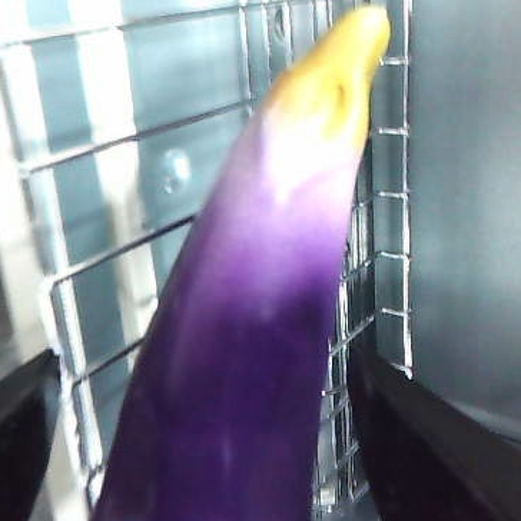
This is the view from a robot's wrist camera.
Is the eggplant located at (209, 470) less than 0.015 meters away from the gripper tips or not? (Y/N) N
